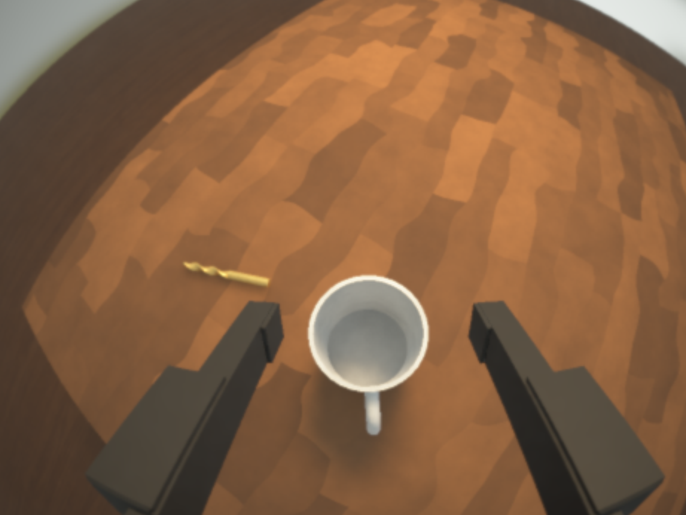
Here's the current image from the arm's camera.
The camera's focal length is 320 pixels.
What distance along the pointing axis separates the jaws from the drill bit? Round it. 17 cm
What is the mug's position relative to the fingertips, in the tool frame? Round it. Left: 1 cm, down: 10 cm, forward: 13 cm
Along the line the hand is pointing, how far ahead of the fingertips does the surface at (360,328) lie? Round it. 14 cm
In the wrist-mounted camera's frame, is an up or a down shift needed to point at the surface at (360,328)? Down
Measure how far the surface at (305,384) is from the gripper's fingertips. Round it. 18 cm
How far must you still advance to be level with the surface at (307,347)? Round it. 13 cm
